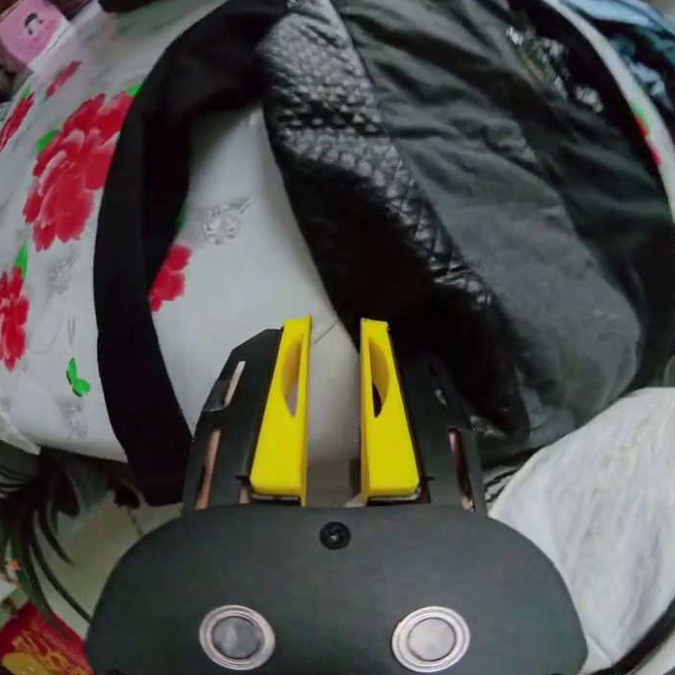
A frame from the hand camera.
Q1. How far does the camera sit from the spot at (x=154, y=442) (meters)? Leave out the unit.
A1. 0.183

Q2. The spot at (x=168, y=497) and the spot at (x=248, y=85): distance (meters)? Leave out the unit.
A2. 0.365

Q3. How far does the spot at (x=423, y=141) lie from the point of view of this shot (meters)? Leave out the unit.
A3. 0.194

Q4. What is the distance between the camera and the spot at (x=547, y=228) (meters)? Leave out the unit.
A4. 0.198

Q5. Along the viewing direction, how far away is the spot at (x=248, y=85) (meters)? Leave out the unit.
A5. 0.173

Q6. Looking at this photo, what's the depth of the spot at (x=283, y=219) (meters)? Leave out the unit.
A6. 0.204

